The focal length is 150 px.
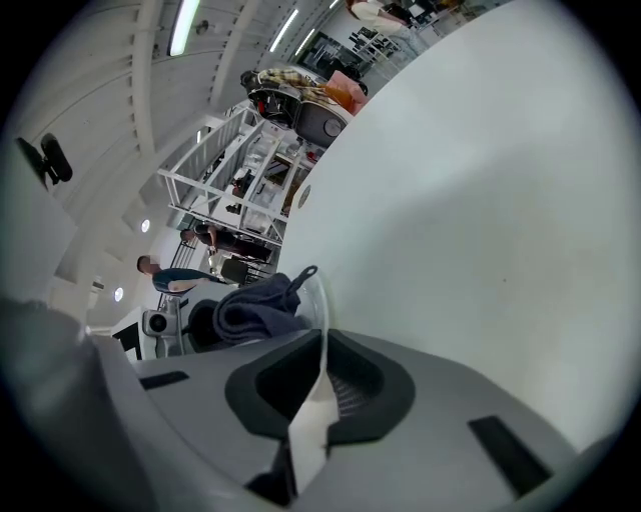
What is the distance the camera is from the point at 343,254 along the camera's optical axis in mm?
160

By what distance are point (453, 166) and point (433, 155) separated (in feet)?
0.08

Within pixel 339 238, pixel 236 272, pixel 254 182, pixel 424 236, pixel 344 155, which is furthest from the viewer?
pixel 236 272

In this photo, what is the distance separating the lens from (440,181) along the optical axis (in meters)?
0.09

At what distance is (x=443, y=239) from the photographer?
3.11 inches

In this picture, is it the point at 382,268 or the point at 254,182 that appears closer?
the point at 382,268

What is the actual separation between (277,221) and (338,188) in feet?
6.03

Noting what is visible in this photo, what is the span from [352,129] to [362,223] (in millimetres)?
227

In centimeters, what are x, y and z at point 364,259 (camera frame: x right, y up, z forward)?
(3.5, -0.4, 13.2)

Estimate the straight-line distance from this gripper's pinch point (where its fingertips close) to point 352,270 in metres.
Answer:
0.06

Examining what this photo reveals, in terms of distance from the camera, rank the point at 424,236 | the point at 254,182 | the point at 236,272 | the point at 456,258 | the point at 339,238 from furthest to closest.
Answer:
the point at 236,272, the point at 254,182, the point at 339,238, the point at 424,236, the point at 456,258

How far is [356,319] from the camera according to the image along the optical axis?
0.12m

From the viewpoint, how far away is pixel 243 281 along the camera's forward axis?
7.990 ft

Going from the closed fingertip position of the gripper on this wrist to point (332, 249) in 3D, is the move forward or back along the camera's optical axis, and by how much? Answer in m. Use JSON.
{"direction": "forward", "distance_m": 0.073}

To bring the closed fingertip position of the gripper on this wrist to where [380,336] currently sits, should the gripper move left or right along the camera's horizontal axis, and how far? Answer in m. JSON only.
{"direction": "right", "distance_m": 0.050}

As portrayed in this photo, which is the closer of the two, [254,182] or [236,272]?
[254,182]

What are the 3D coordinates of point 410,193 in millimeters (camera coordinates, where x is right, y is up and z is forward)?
(70, 51, 108)

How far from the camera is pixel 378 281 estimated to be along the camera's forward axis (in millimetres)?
112

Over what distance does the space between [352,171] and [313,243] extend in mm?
118

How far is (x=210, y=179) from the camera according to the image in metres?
1.30

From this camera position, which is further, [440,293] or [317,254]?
[317,254]

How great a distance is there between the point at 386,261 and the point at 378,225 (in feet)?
0.12

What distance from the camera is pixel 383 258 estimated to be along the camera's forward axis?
115mm

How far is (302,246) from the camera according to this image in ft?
0.84

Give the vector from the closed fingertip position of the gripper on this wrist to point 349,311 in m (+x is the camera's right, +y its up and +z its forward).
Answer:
(0.029, 0.004, 0.020)

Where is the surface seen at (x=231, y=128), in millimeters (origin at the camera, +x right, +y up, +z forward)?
(-1627, 2240, 1939)

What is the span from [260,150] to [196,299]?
8.544ft
